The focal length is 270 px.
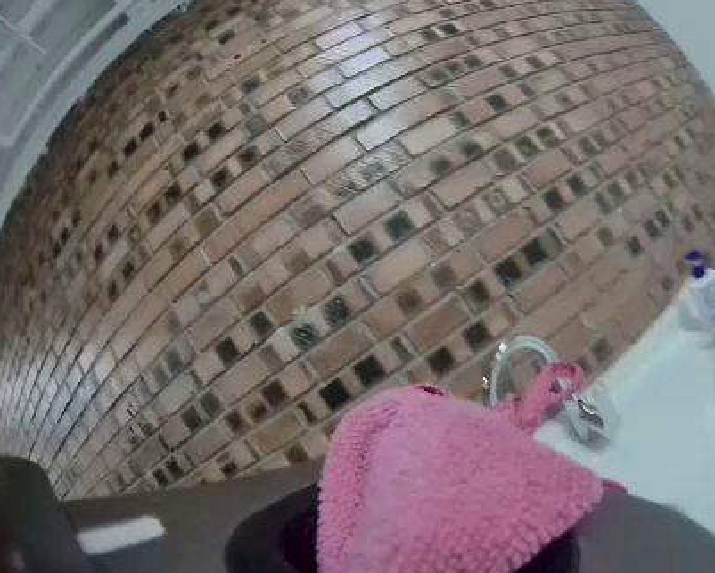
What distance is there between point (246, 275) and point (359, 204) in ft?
0.793

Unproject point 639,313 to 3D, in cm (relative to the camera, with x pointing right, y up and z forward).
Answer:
(57.9, -4.0, 37.3)

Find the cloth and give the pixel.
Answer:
[427, 520]

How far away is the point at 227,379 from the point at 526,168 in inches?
27.68

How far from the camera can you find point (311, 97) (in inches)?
20.36

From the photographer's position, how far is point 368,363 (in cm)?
45.3

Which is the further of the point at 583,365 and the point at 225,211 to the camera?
the point at 225,211

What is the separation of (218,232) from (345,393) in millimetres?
389

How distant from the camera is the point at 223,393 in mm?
490

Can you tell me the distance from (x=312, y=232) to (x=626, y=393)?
25.51 inches

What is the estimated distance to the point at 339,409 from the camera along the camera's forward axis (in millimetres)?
453

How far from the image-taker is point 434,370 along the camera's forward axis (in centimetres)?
43.4

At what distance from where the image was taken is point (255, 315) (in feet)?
1.611

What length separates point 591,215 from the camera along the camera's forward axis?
16.13 inches

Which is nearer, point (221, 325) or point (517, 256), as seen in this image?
point (517, 256)

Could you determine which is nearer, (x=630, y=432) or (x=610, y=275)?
(x=630, y=432)

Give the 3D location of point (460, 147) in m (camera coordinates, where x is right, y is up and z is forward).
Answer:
(0.185, 0.268, 0.461)

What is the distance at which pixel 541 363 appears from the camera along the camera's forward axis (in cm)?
40.5
